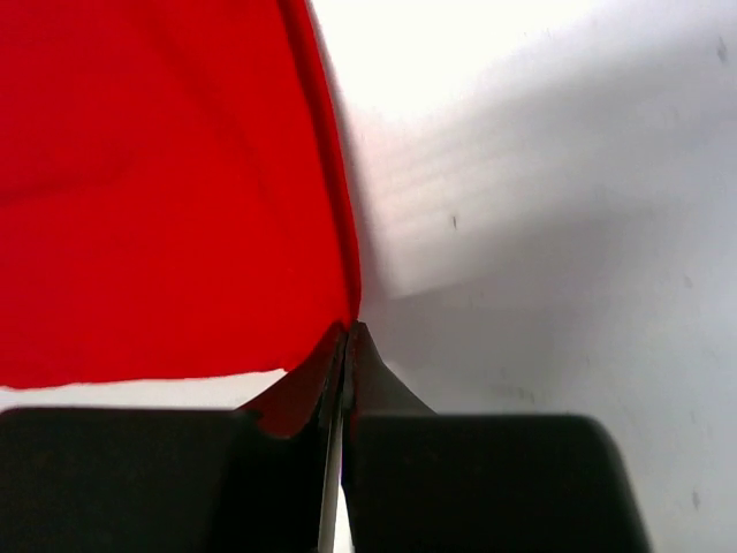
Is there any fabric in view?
Yes, there is.
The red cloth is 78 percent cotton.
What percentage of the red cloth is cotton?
The red cloth is 78 percent cotton.
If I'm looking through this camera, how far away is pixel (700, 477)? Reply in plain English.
From the viewpoint of this photo, pixel (700, 477) is 15.6 cm away.
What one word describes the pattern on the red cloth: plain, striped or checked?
Plain
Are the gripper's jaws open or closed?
The gripper's jaws are closed or nearly closed at the tips.
